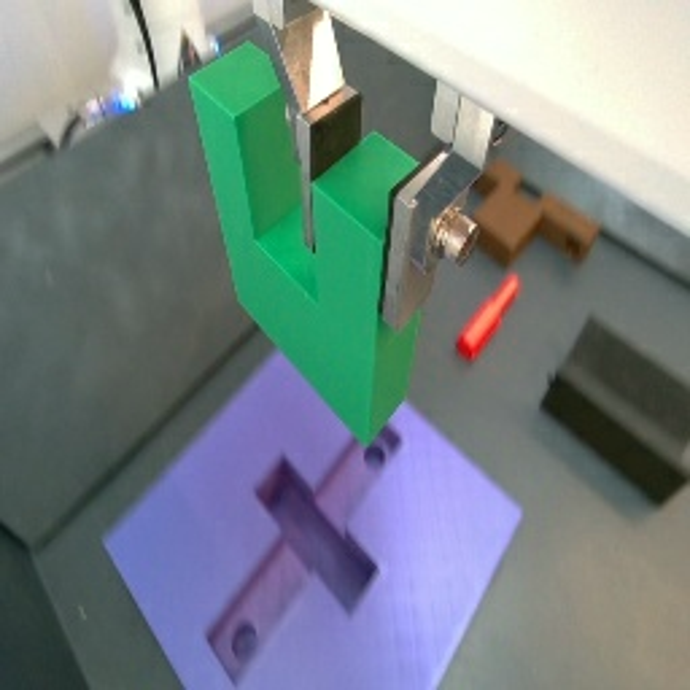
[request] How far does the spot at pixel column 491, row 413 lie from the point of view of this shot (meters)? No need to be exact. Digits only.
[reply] 0.43
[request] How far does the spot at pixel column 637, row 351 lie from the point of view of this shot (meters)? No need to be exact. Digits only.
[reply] 0.41
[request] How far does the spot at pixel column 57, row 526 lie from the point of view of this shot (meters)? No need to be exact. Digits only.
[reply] 0.38
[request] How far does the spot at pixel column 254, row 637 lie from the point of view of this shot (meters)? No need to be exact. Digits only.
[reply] 0.31
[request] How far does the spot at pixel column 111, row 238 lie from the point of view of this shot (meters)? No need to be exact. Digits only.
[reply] 0.39
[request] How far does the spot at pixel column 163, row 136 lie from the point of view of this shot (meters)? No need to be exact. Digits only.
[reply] 0.42
